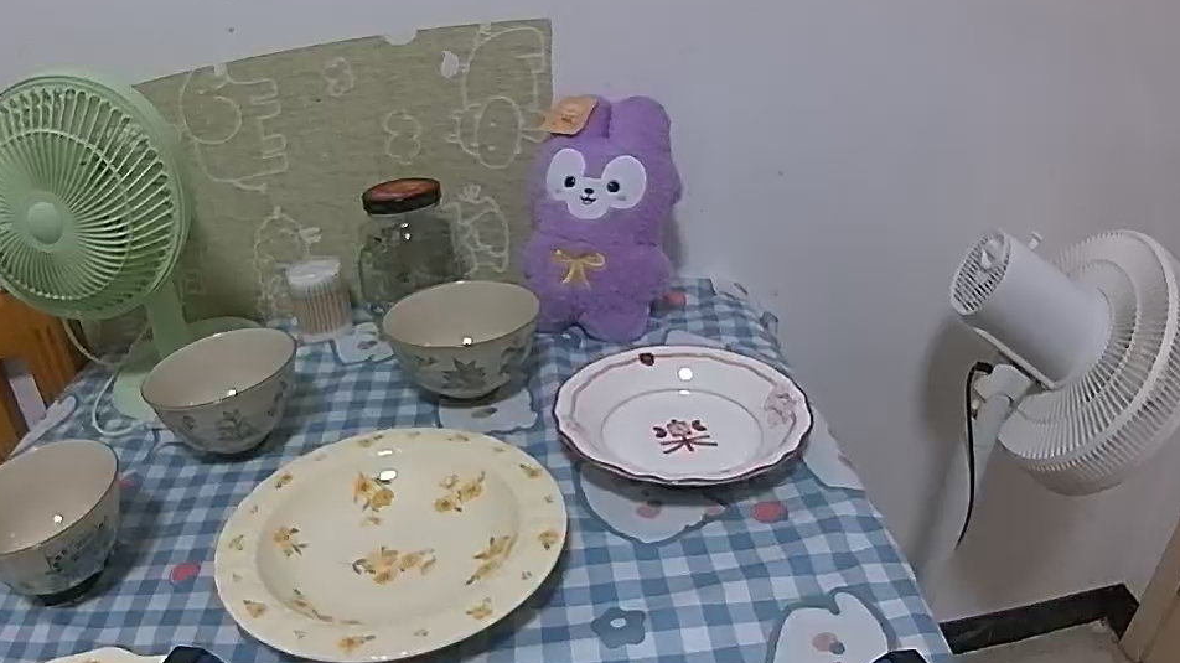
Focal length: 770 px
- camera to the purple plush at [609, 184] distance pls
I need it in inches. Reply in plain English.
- Measured from the camera, the purple plush at [609, 184] is 24.8 in away.
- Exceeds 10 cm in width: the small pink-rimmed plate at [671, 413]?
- yes
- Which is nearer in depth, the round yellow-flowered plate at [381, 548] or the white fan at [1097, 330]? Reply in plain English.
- Weighing the round yellow-flowered plate at [381, 548] against the white fan at [1097, 330] for camera distance, the nearer is the round yellow-flowered plate.
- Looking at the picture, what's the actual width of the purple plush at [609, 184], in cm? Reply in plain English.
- The span of the purple plush at [609, 184] from edge to edge is 11.6 cm.
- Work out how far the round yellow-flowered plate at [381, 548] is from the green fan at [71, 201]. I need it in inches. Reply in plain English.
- Between the round yellow-flowered plate at [381, 548] and the green fan at [71, 201], the distance is 13.8 in.
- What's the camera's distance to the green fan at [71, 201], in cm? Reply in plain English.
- The distance between the lens and the green fan at [71, 201] is 47.0 cm.
